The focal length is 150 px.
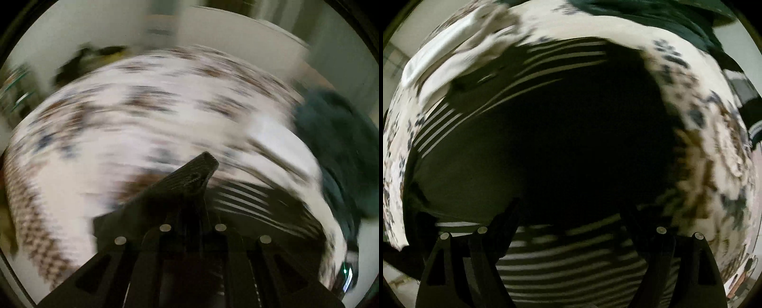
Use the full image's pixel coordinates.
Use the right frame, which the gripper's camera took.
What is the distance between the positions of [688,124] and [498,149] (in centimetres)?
25.2

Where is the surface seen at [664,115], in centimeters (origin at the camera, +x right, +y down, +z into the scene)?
(11.7, -5.8, 14.3)

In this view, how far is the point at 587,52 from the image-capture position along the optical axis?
0.158 meters

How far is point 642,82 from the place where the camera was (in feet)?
0.491

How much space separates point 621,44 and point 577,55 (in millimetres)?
81

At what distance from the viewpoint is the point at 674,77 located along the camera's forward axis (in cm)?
16.0

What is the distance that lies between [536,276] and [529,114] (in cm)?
18.5

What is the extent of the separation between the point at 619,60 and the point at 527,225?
0.767 ft

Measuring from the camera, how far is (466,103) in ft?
0.527

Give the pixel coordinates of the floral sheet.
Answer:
(714, 151)

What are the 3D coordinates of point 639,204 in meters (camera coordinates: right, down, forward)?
(0.072, 0.042, 0.132)

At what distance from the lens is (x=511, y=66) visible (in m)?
0.163

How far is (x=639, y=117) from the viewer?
0.471ft

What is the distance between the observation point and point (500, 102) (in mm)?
154

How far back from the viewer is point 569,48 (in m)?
0.160
